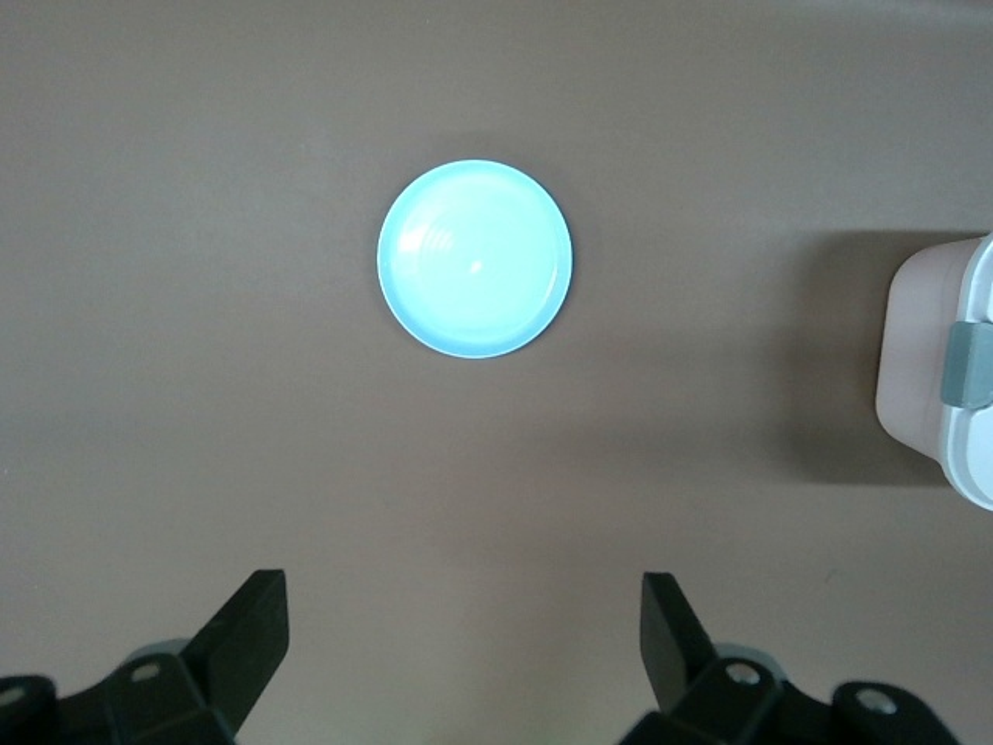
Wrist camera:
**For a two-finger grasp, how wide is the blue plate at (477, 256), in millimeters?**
189 millimeters

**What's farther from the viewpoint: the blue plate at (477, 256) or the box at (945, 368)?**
the blue plate

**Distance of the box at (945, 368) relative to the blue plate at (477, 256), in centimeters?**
40.3 centimeters

